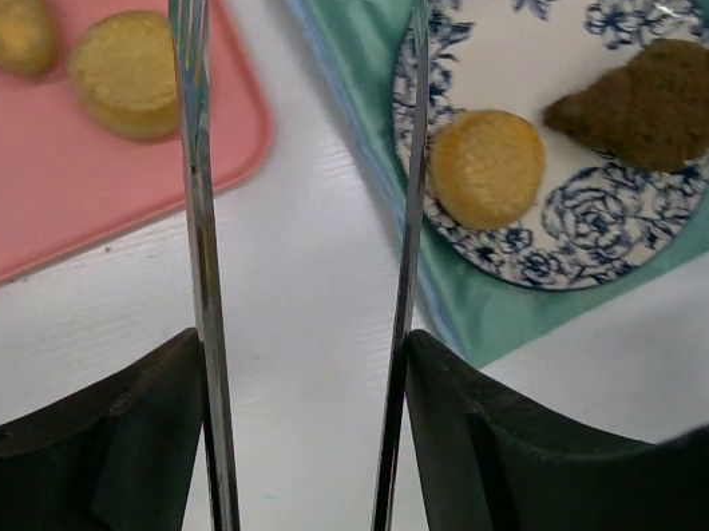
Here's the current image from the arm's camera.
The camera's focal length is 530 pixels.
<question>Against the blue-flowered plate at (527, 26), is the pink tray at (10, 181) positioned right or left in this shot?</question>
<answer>left</answer>
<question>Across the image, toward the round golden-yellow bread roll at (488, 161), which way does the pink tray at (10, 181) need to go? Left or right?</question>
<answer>right</answer>
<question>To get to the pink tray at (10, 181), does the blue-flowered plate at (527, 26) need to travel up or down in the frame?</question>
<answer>down</answer>
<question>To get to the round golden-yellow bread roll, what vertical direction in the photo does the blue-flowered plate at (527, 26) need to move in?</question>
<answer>down</answer>
